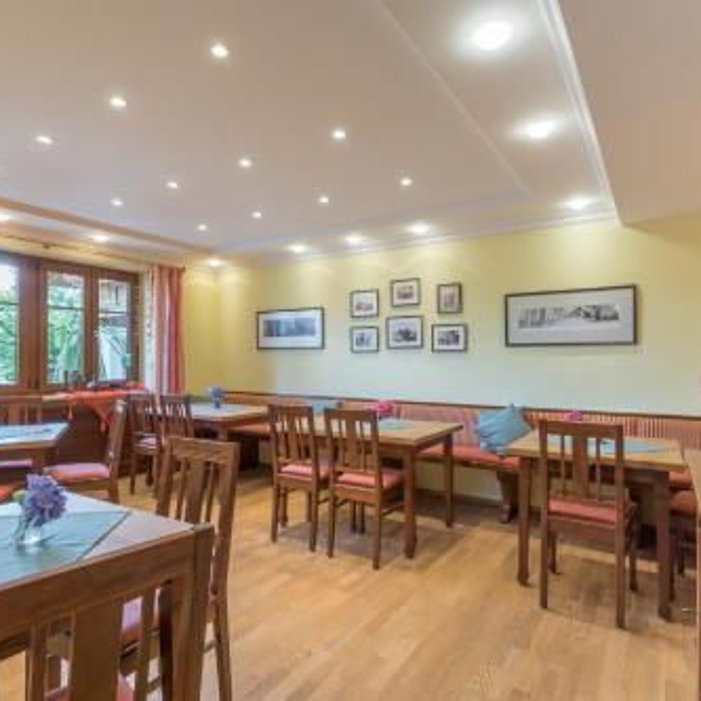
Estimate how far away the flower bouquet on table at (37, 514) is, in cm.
140.7
